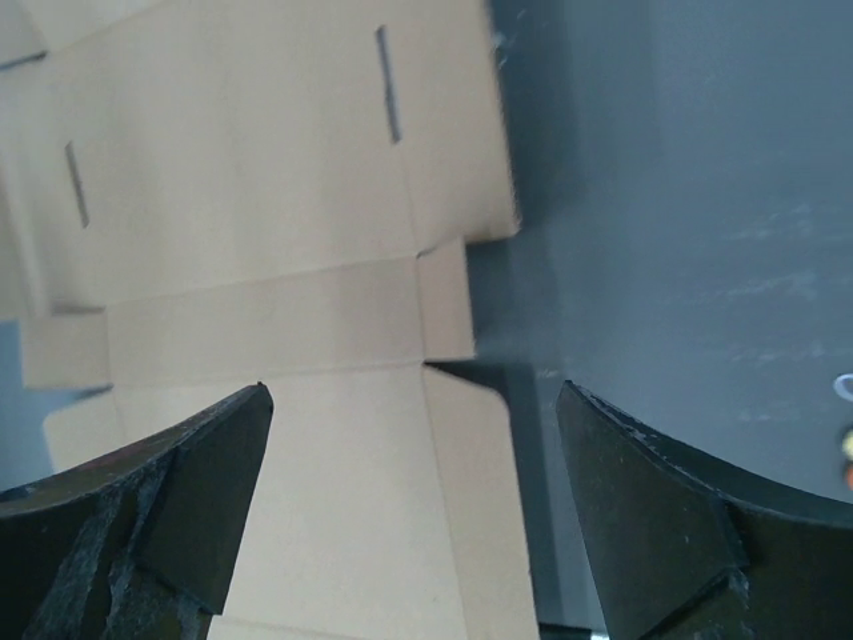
Distance the end effector must still advance to draw level with the cardboard near <223, 123>? [millimetres] Format: JSON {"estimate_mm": 218}
Is the cardboard near <223, 123> on the gripper's right or left side? Format: JSON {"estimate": "left"}
